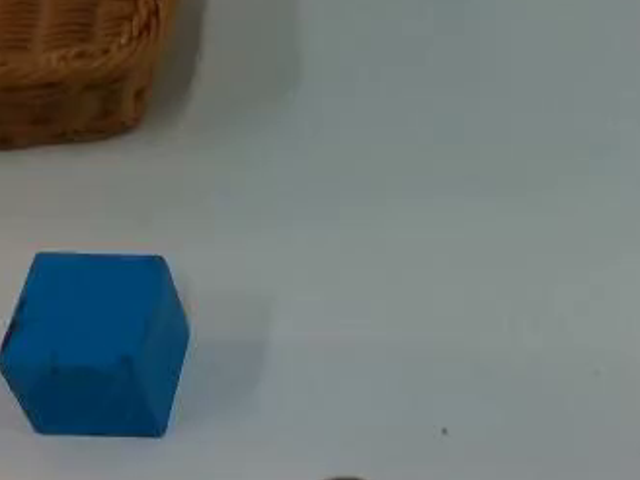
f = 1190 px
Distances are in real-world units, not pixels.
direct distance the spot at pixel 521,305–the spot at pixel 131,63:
188 mm
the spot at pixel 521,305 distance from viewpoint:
470 mm
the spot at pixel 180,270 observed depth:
503 mm
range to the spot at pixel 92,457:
450 mm
